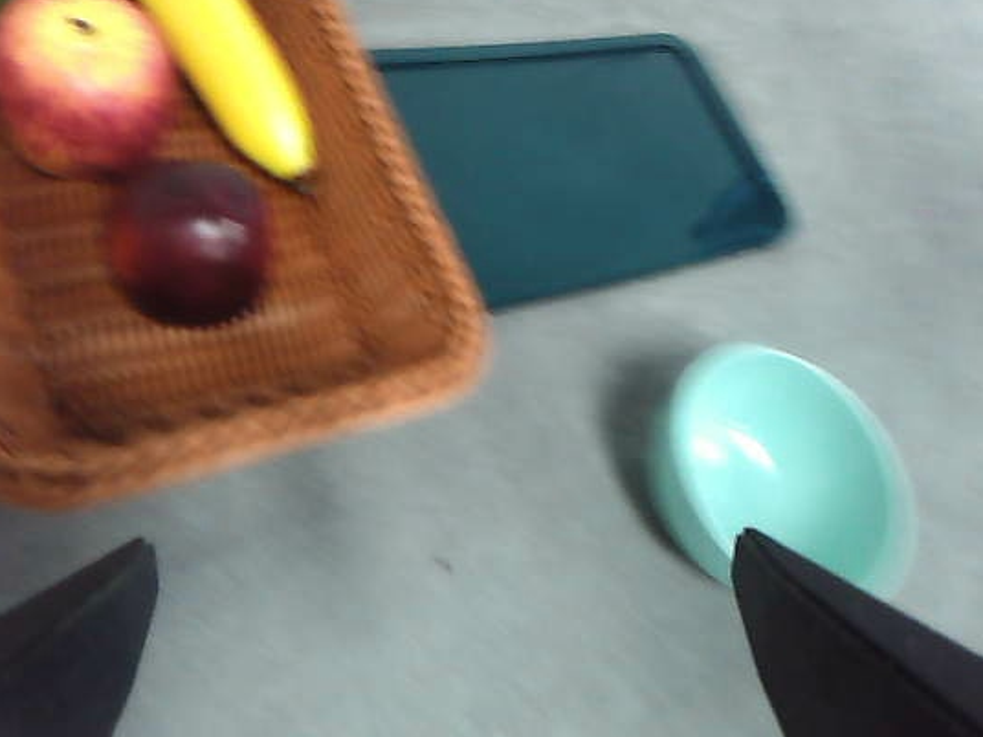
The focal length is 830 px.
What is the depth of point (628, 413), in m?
0.42
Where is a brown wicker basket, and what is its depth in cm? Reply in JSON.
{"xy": [398, 285], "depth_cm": 36.1}
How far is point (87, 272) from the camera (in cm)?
34.8
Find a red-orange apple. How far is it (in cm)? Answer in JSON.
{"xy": [76, 74], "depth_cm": 30.9}
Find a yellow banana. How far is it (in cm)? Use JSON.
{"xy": [206, 30], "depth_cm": 36.4}
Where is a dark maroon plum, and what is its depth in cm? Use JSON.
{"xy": [191, 239], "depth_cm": 30.7}
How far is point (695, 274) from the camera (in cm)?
48.2
